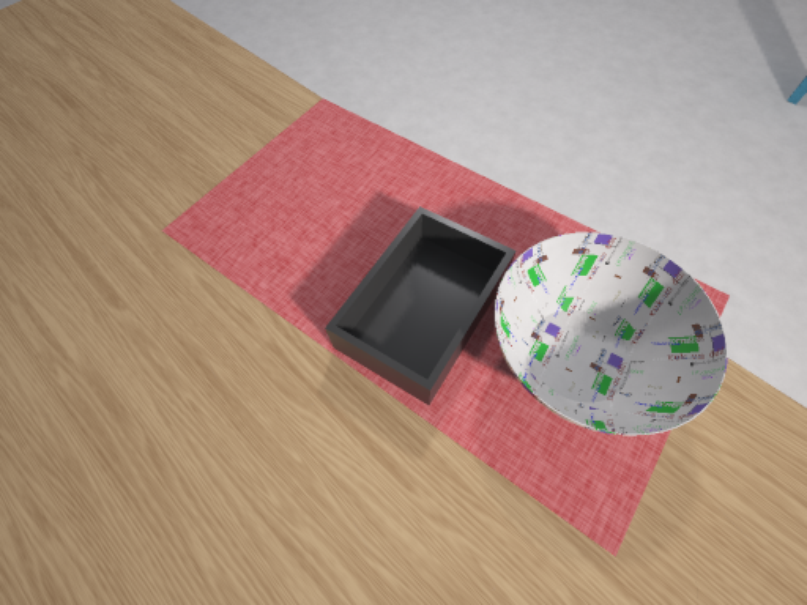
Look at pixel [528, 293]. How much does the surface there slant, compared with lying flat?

Around 54 deg.

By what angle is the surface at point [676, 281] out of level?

Around 72 deg.

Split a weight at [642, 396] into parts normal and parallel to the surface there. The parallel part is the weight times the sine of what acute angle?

Around 51 deg.

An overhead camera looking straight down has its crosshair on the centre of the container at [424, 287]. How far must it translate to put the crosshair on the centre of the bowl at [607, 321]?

Around 18.0 centimeters.

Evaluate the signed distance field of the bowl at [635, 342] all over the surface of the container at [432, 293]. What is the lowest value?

Around 1.8 centimeters.

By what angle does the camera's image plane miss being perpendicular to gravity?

Around 29 deg.

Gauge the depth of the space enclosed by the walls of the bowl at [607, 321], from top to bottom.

Around 8.1 centimeters.

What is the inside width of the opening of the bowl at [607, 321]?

Around 20.7 centimeters.

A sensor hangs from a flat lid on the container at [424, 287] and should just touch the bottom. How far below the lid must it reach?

Around 4.7 centimeters.

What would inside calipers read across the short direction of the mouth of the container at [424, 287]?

Around 11.1 centimeters.

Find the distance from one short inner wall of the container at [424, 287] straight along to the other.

Around 17.5 centimeters.

